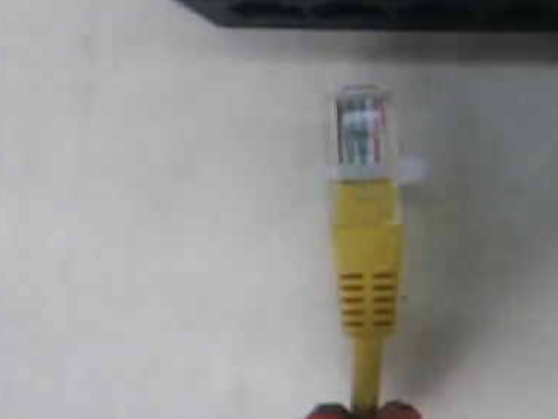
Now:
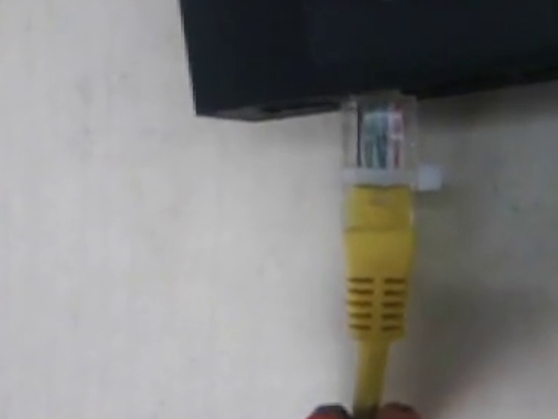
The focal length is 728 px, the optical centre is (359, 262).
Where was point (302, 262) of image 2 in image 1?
[297, 228]
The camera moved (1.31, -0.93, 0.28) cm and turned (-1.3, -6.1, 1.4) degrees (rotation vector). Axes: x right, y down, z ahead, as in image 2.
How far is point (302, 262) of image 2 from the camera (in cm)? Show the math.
Match in image 1: (297, 228)
Lens distortion: small
Without the rotation = (297, 228) rotated by (1.3, 6.1, -1.4) degrees = (374, 212)
Parallax in x = 374 - 302 = 72 px
Pixels from centre = 374 - 359 = 15 px
Depth = (focal length * move right - pixels from centre * move ahead) / parallax = (728 * 1.31 - 15 * 0.28) / 72 = (953.68 - 4.2) / 72 = 949.48 / 72 = 13.2 cm
